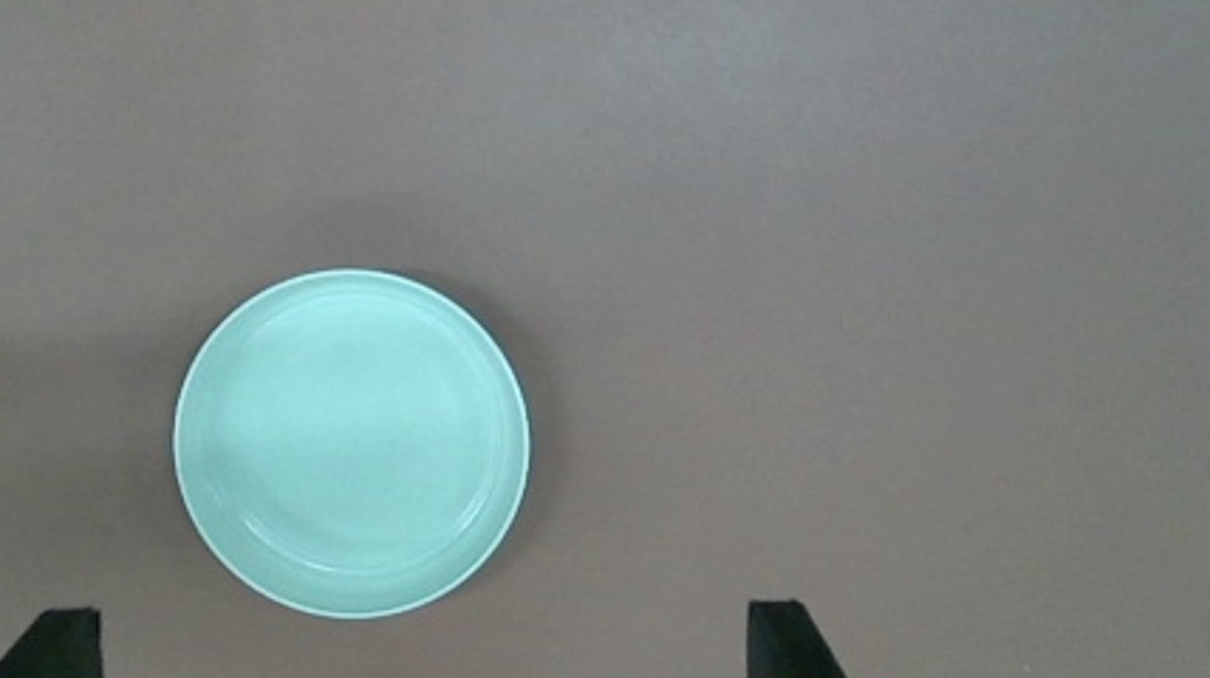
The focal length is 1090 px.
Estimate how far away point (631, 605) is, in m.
0.641
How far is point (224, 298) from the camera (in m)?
0.631
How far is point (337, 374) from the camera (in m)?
0.625
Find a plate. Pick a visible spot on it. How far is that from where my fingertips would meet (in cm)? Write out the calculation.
Where the fingertips would meet: at (436, 593), depth ≈ 15.5 cm
Plate: at (349, 442), depth ≈ 62.6 cm
Forward = object depth - fingertip depth = 62.6 - 15.5 = 47.1 cm
Right of the fingertips ≈ -8.0 cm
Down from the fingertips ≈ 7.5 cm
Straight-line distance = √(forward² + right² + down²) = √(47.1² + (-8.0)² + 7.5²) = 48.4 cm
